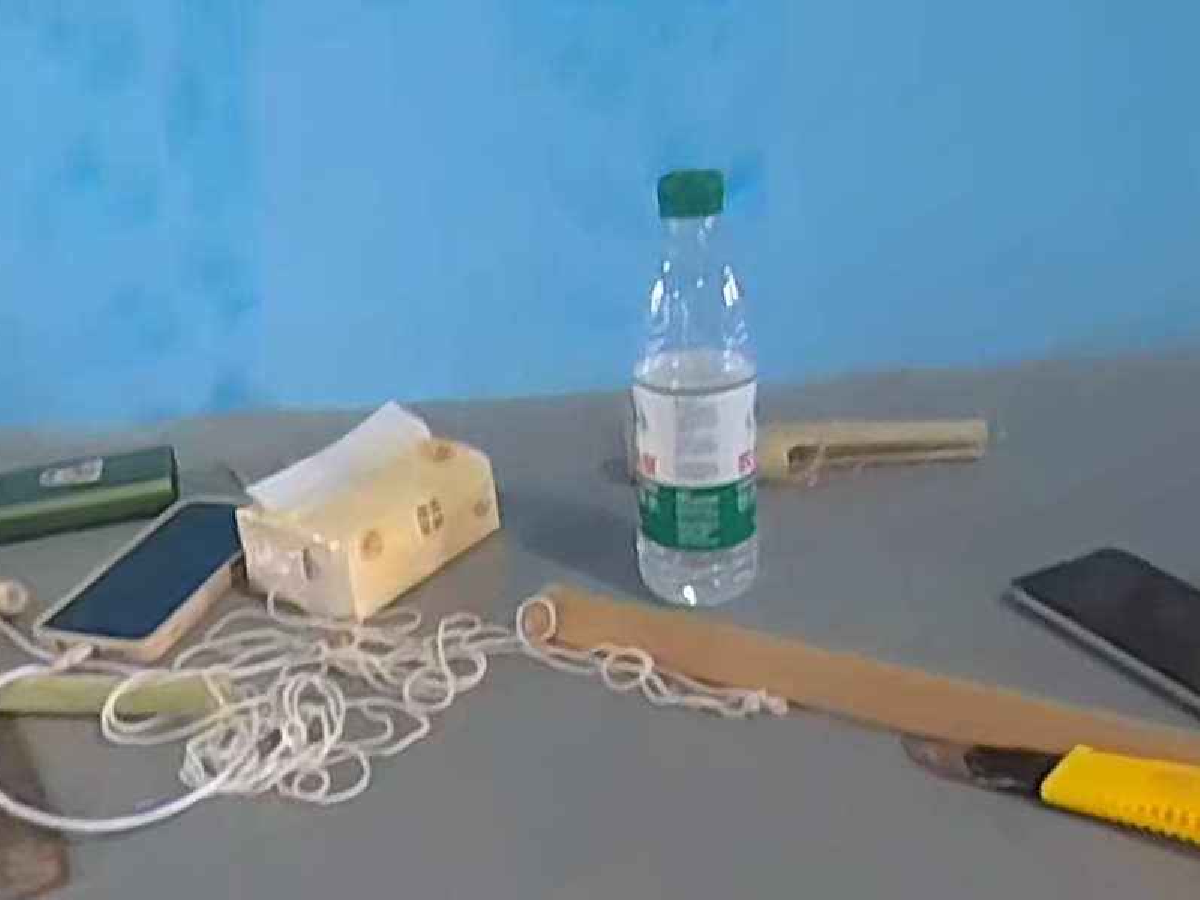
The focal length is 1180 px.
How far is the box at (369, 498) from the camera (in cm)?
69.6
